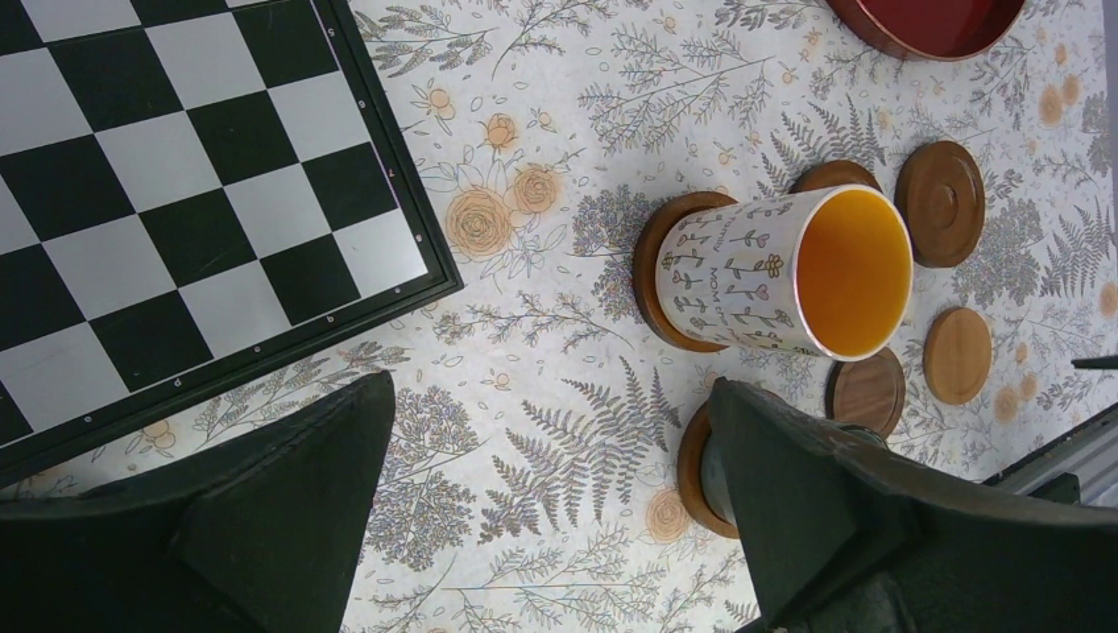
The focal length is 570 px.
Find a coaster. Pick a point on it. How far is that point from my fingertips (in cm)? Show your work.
Where the fingertips would meet: pixel (553, 393), depth ~ 14.9 cm
Coaster: pixel (941, 194), depth ~ 49.0 cm
Forward = object depth - fingertip depth = 49.0 - 14.9 = 34.1 cm
Right of the fingertips ~ 33.4 cm
Down from the fingertips ~ -13.0 cm
Distance = sqrt(forward**2 + right**2 + down**2) = sqrt(34.1**2 + 33.4**2 + (-13.0)**2) = 49.5 cm
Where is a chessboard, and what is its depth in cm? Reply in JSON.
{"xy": [219, 227], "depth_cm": 25.6}
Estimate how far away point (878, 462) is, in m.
0.089
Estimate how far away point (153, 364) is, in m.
0.249
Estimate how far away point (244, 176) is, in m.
0.260
